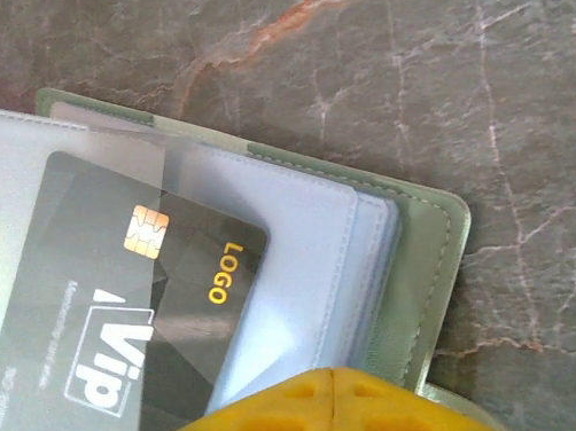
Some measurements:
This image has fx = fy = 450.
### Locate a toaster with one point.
not in frame

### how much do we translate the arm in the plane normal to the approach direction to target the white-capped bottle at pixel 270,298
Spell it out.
white-capped bottle not visible

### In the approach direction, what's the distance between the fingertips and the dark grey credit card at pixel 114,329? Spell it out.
sixteen millimetres

